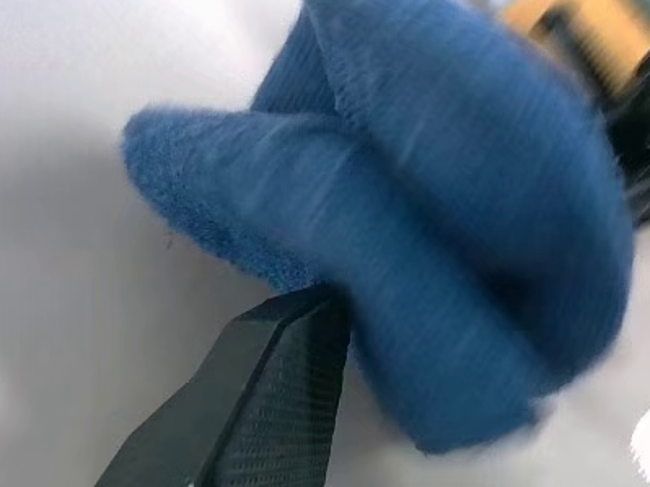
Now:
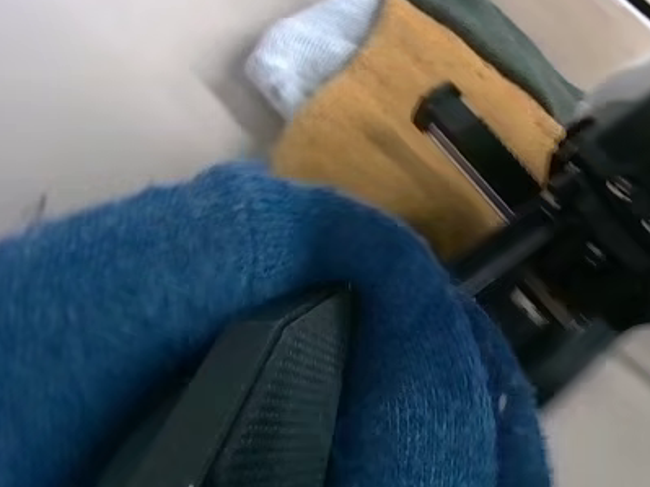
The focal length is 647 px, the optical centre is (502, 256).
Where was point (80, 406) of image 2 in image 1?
on the gripper
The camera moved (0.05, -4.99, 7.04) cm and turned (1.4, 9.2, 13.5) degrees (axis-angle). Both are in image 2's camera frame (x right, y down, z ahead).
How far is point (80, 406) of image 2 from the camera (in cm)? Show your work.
Match in image 1: it moves with the camera, so can't triangulate
Depth: about 6.9 cm
